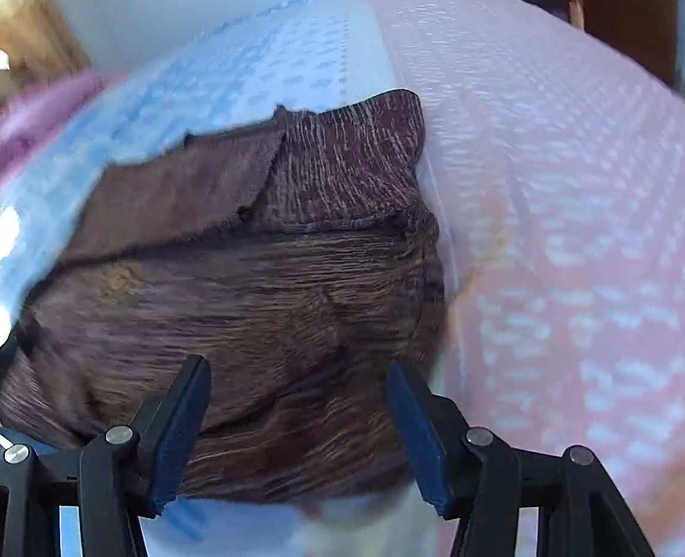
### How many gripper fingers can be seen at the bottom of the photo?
There are two gripper fingers.

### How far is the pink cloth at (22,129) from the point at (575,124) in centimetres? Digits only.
141.9

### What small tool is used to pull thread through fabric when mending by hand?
A needle

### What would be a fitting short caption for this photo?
Gripper over a dark garment on patterned bedding

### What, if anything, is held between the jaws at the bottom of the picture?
Nothing appears to be gripped

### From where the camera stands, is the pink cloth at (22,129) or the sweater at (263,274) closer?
sweater

